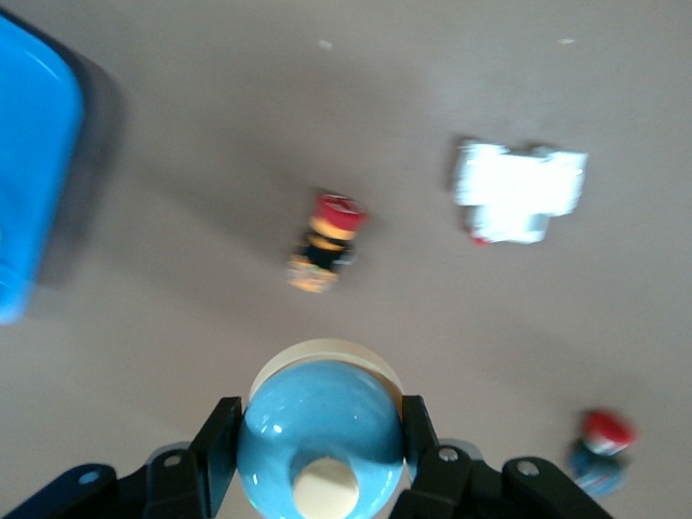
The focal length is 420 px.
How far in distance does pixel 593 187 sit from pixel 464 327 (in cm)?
15.3

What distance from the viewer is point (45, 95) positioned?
33.3 centimetres

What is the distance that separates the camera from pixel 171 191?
35.5 centimetres

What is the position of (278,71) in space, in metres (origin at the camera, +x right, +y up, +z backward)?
(-0.052, 0.141, -0.311)

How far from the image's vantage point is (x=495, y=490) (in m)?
0.104

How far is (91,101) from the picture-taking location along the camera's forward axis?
13.09 inches

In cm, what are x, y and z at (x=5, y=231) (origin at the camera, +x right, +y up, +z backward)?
(-31.6, 2.7, -38.3)

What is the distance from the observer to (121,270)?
388 mm

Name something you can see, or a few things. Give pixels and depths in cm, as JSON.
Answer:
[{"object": "blue bell", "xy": [320, 438], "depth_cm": 12.4}]

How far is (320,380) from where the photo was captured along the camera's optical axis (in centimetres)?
13.4

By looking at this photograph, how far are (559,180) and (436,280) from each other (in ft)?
0.410

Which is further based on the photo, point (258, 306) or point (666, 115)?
point (258, 306)

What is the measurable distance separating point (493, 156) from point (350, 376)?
209 mm

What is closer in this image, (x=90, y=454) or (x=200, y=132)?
(x=200, y=132)

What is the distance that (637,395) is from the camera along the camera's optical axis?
38.1 centimetres

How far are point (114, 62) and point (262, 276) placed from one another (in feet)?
0.670

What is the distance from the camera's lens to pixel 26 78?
329 millimetres

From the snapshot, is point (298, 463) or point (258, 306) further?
point (258, 306)
